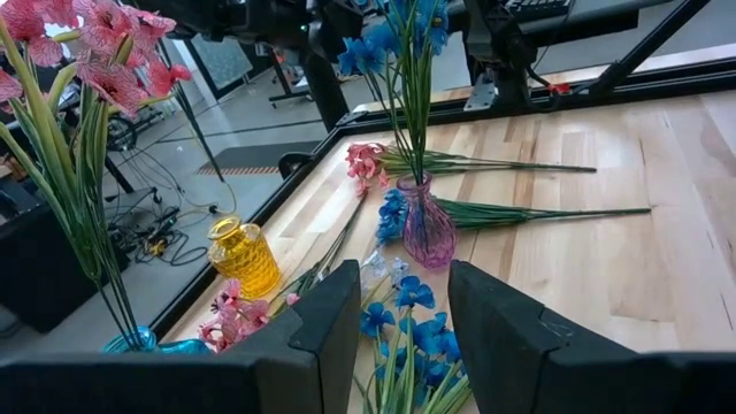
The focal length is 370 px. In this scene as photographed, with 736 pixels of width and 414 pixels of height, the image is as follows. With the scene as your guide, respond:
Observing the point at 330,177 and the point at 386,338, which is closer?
the point at 386,338

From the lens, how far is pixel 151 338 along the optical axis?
11.13 inches

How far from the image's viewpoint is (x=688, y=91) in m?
0.547

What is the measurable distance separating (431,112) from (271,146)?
2.900 meters

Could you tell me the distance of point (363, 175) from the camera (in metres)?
0.619

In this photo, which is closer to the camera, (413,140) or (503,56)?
(413,140)

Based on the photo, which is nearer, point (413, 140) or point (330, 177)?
point (413, 140)

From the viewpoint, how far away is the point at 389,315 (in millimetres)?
357

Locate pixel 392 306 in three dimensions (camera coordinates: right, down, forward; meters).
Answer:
(0.023, 0.101, 0.392)

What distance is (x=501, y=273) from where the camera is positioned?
1.279 feet

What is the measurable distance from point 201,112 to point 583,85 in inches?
219.71

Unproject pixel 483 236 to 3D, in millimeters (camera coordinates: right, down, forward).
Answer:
(133, 31, 441)

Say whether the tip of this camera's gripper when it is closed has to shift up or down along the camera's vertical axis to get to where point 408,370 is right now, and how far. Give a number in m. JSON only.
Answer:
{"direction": "down", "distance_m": 0.104}

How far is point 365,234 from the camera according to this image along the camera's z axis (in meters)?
0.518

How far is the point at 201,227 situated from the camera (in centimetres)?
261.3

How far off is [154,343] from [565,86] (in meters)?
0.691

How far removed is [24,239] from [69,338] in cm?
60.1

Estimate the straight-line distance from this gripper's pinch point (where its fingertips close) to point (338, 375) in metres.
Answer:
0.042

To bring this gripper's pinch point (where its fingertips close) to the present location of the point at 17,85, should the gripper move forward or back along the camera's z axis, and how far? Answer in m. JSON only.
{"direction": "forward", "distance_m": 0.081}

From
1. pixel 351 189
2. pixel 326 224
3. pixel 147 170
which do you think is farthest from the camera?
pixel 147 170

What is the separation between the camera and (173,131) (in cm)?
478.2

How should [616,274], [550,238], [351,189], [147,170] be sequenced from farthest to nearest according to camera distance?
1. [147,170]
2. [351,189]
3. [550,238]
4. [616,274]

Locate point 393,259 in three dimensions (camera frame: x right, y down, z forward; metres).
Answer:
(0.025, 0.055, 0.417)

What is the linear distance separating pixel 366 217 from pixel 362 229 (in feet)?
0.088

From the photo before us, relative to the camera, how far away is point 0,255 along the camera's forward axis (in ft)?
6.446

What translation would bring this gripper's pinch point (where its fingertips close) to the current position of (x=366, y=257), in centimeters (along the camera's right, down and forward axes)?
(-1.7, 4.0, 36.8)

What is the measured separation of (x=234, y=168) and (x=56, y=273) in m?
1.492
